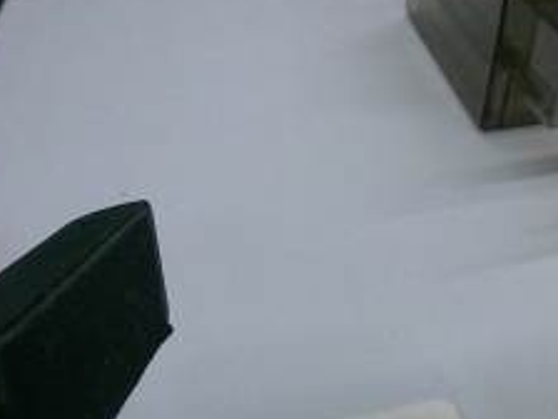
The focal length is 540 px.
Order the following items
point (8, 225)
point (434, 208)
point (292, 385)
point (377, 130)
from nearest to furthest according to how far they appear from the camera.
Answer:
1. point (292, 385)
2. point (434, 208)
3. point (8, 225)
4. point (377, 130)

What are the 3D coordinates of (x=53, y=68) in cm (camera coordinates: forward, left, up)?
(34.7, 12.8, 8.1)

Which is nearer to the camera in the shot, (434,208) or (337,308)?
(337,308)

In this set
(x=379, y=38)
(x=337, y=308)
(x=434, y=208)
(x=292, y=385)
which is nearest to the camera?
(x=292, y=385)

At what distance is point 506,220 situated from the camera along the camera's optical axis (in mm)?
214

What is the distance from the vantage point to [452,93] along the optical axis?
11.27 inches

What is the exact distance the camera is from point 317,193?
0.791ft

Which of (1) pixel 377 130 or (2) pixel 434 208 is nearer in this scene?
(2) pixel 434 208

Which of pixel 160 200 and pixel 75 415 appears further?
pixel 160 200

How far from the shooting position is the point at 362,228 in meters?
0.222

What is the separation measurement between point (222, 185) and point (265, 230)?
3.6 cm

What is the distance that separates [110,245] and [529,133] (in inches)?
9.07

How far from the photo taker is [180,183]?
25.6 cm

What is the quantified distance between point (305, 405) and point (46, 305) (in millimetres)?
117

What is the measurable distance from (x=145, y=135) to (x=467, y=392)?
7.83 inches

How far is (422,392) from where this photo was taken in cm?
16.5

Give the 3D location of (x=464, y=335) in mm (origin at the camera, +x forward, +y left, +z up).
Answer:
(178, -64, -44)

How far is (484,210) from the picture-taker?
22.1 cm

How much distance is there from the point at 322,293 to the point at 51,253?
0.131 m

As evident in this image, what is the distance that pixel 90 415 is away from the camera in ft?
0.250

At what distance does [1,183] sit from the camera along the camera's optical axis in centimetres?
27.0

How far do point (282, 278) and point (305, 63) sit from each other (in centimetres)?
16.1

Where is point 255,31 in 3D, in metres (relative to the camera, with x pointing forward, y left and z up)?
(0.361, 0.013, 0.113)
